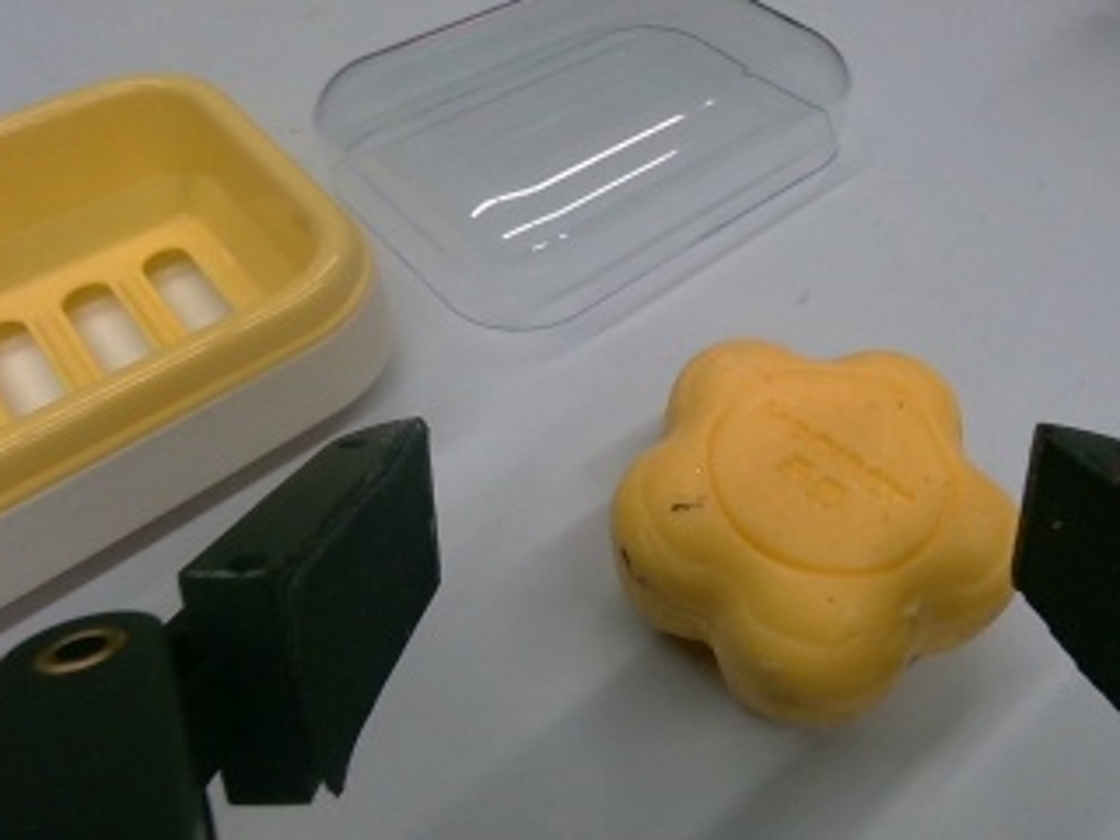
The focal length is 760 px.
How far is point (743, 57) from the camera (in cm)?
24.9
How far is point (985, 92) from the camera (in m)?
0.242
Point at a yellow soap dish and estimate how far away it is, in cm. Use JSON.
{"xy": [103, 299], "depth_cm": 16.8}
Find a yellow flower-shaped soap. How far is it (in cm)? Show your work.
Location: (810, 523)
Endpoints: (695, 357), (907, 665)
Apparent span = sqrt((907 - 695)^2 + (665 - 357)^2) = 374 px
Real span ≈ 5.8 cm
Depth = focal length * real span / apparent span = 760 * 5.8 / 374 = 11.8 cm
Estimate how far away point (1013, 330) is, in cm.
18.1
